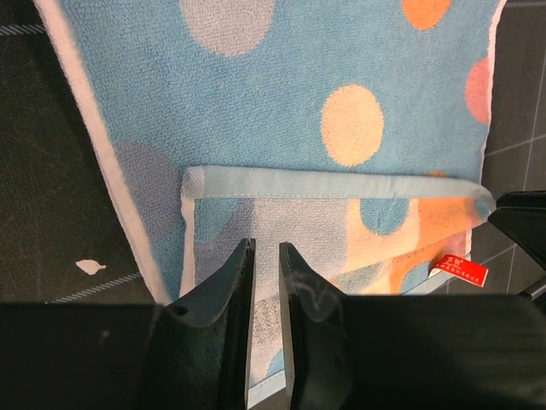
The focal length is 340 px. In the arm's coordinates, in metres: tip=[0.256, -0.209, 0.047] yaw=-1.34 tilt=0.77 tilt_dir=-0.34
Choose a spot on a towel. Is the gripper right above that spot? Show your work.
Towel: at (321, 125)
Where the gripper would land: (243, 231)
Gap right in the picture ~ 0.046 m
Gap up in the picture ~ 0.052 m
Picture right, in the arm's axes = (cos(yaw), sin(yaw)) = (cos(-1.34), sin(-1.34)) = (0.229, -0.973)
Picture up, in the arm's axes = (-sin(yaw), cos(yaw)) = (0.973, 0.229)
Move = gap right * picture right + gap up * picture up = 0.046 * (0.229, -0.973) + 0.052 * (0.973, 0.229) = (0.061, -0.033) m
New position = tip + move = (0.256, -0.209) + (0.061, -0.033) = (0.317, -0.242) m
Distance to move = sqrt(0.061**2 + (-0.033)**2) = 0.069 m
Lined up (within 0.02 m)? 0.069 >= 0.02, so no
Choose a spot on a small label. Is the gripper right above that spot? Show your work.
Small label: at (461, 268)
Where the gripper would land: (243, 231)
Gap right in the picture ~ 0.180 m
Gap up in the picture ~ -0.057 m
Picture right, in the arm's axes = (cos(yaw), sin(yaw)) = (cos(-1.34), sin(-1.34)) = (0.229, -0.973)
Picture up, in the arm's axes = (-sin(yaw), cos(yaw)) = (0.973, 0.229)
Move = gap right * picture right + gap up * picture up = 0.180 * (0.229, -0.973) + (-0.057) * (0.973, 0.229) = (-0.014, -0.188) m
New position = tip + move = (0.256, -0.209) + (-0.014, -0.188) = (0.242, -0.397) m
Distance to move = sqrt((-0.014)**2 + (-0.188)**2) = 0.189 m
Lined up (within 0.02 m)? 0.189 >= 0.02, so no
